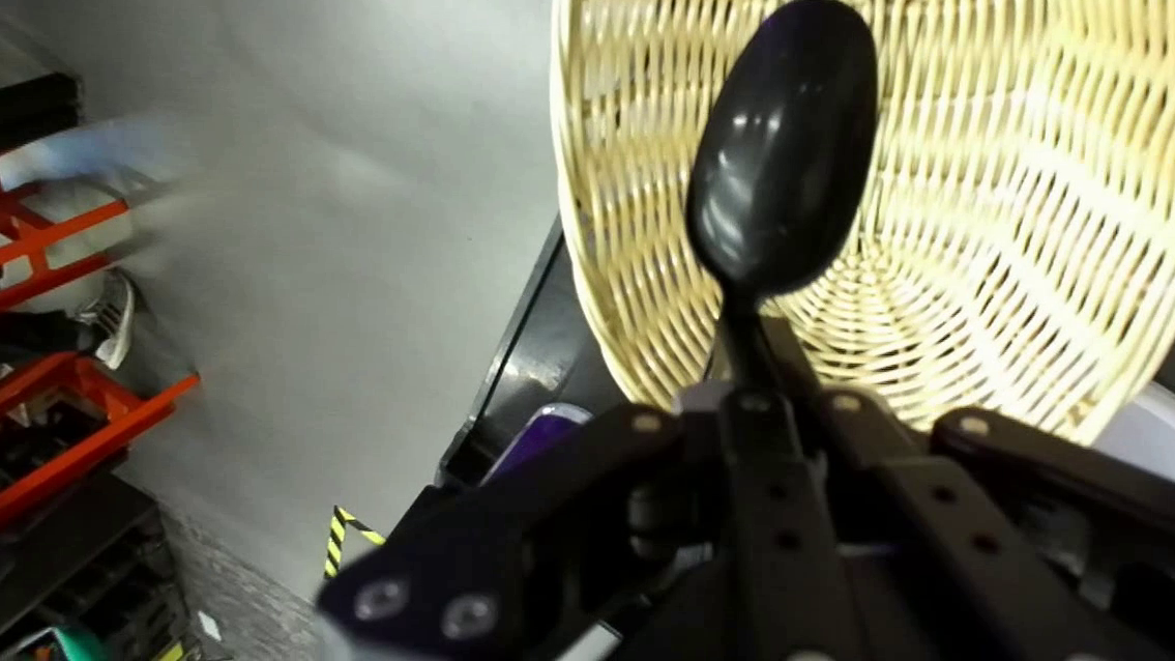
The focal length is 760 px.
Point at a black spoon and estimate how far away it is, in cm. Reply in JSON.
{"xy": [780, 172], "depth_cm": 14.3}
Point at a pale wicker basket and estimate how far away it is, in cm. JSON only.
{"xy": [1079, 30], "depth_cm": 19.5}
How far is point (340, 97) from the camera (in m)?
1.45
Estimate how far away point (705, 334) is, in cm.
27.7
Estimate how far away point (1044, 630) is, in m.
0.07
